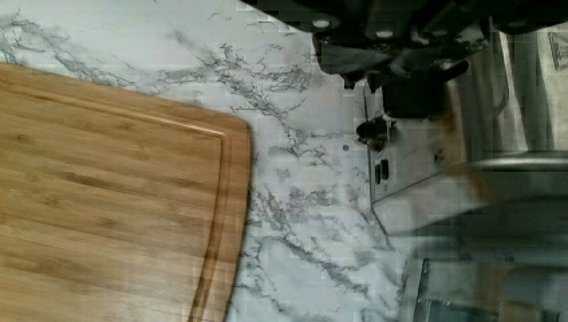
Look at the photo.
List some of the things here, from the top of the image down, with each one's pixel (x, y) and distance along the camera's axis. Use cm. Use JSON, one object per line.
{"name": "stainless steel stove", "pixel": [496, 161], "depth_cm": 21.6}
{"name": "wooden cutting board", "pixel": [117, 205], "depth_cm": 33.5}

